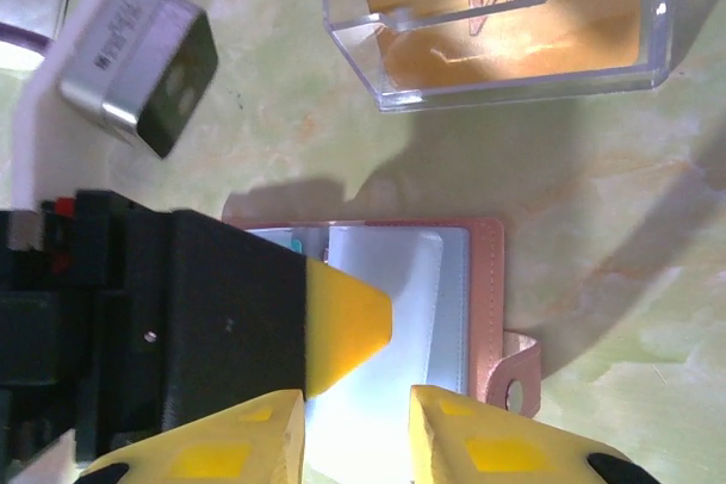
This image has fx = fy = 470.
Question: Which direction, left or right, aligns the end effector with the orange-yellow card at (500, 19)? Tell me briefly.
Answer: Right for the orange-yellow card at (500, 19).

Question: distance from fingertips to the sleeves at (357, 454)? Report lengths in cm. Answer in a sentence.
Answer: It measures 11.0 centimetres.

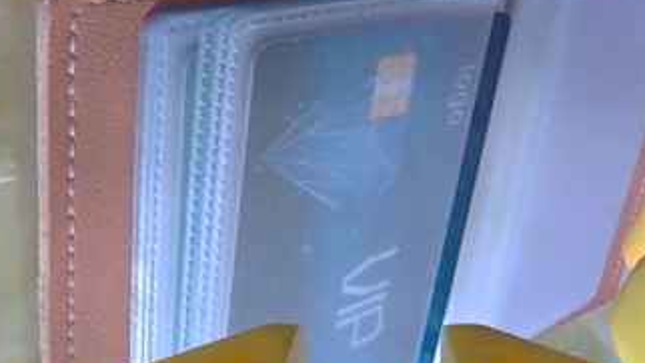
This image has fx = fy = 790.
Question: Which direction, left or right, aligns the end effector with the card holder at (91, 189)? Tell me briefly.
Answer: Left for the card holder at (91, 189).

